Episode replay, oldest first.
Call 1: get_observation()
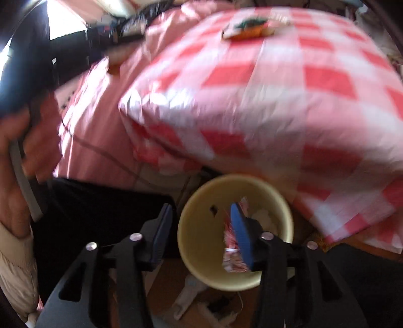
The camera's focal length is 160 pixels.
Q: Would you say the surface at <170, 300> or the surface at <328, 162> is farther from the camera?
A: surface at <170, 300>
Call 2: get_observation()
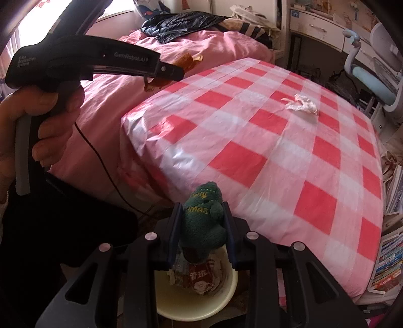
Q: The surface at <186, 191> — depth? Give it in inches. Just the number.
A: 7.3
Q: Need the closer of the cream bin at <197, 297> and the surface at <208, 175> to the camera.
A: surface at <208, 175>
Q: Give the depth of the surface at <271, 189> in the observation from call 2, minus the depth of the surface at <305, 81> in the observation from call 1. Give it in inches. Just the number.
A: 2.2
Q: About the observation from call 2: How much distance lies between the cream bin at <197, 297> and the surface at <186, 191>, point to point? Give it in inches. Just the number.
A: 15.0
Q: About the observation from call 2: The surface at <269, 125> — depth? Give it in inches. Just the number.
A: 8.7
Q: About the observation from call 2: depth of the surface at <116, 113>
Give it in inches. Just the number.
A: 10.5
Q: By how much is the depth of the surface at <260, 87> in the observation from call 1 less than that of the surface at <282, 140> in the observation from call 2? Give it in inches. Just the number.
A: 3.1
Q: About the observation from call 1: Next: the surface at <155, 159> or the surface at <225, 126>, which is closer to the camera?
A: surface at <225, 126>
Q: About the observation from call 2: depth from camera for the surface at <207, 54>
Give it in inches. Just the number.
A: 14.8
